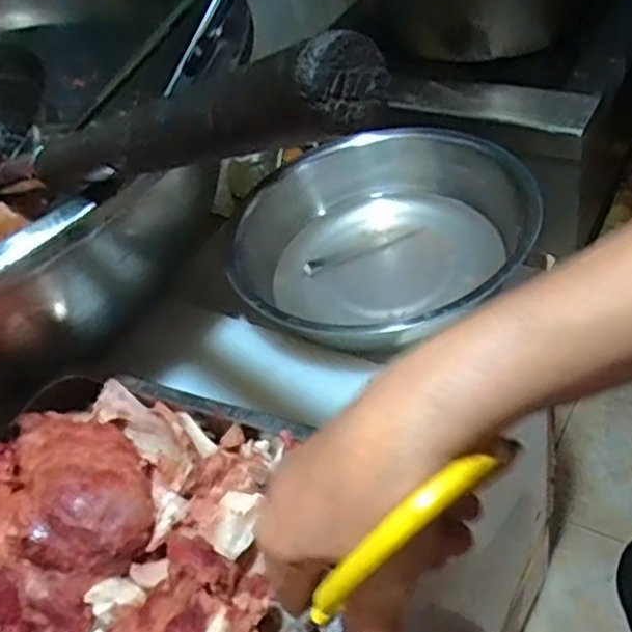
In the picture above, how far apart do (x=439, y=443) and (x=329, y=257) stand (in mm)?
499

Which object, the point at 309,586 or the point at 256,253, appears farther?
the point at 256,253

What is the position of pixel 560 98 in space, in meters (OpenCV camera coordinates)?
(0.473, -0.421, 1.352)

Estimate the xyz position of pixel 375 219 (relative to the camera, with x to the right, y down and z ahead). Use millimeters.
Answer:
(62, -100, 741)

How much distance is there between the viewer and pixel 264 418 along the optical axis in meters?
0.53

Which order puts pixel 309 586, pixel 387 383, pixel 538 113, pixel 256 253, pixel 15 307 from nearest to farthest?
pixel 387 383 → pixel 309 586 → pixel 15 307 → pixel 256 253 → pixel 538 113

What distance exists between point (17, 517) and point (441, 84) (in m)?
1.21

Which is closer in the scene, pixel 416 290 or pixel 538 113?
pixel 416 290

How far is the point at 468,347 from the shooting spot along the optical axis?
0.25 m

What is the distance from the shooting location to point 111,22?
0.89m

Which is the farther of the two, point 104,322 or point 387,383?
point 104,322

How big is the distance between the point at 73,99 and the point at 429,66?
0.75m

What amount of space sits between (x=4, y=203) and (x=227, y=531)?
473 millimetres

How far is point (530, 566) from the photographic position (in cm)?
99.1

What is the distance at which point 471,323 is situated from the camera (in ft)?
0.85

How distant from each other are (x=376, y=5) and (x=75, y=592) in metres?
1.36

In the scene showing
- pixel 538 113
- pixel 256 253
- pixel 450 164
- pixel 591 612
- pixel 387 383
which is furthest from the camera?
pixel 538 113

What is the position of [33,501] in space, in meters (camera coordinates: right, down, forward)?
(-0.184, 0.122, 0.483)

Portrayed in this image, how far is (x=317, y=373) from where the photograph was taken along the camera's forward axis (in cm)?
61.4

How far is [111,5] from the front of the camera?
0.87 metres

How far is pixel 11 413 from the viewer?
27.86 inches

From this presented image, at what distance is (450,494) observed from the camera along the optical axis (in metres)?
0.25

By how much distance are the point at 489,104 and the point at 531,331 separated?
125.0 cm
